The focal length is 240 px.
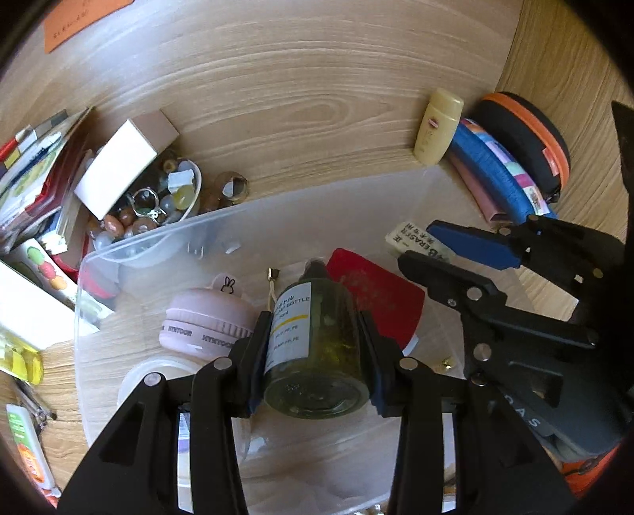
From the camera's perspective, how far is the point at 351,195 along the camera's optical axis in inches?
5.75

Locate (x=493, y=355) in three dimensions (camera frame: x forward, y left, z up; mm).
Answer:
(63, -61, -34)

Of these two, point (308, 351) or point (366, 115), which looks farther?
point (366, 115)

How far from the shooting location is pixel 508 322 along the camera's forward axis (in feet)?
0.222

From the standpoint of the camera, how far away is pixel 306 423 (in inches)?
5.22

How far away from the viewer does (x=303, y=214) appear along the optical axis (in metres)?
0.148

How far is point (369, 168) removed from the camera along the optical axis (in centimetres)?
26.4

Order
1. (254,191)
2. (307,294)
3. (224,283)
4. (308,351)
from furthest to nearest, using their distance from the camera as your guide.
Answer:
1. (254,191)
2. (224,283)
3. (307,294)
4. (308,351)

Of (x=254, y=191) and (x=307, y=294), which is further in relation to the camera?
(x=254, y=191)

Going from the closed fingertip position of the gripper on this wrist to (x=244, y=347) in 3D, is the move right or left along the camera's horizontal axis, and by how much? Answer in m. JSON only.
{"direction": "left", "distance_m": 0.027}

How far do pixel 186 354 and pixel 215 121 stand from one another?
190 mm

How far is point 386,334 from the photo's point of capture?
0.145m

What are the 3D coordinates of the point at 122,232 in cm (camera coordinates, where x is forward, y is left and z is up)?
(13.2, 13.8, 1.7)

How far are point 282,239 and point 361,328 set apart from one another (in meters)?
0.097

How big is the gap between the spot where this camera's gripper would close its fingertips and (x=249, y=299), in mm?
67

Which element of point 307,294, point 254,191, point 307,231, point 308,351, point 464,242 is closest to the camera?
point 308,351

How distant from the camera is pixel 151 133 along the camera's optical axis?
118mm

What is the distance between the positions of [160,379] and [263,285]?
4.79 inches

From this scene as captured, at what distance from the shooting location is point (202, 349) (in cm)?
9.4

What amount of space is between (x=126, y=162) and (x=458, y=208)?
1.023ft

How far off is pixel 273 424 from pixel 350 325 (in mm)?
103

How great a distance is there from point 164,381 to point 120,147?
0.446ft

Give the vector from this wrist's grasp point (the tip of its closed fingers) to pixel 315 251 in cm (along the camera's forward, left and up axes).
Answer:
(6.4, 0.1, 3.9)

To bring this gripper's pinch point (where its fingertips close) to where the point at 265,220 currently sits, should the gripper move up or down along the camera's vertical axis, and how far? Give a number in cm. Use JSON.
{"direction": "up", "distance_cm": 5.6}

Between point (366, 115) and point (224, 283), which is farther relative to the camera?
point (366, 115)

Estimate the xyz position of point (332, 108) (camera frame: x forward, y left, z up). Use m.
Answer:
(0.215, -0.015, 0.151)

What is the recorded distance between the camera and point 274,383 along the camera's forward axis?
0.070 m
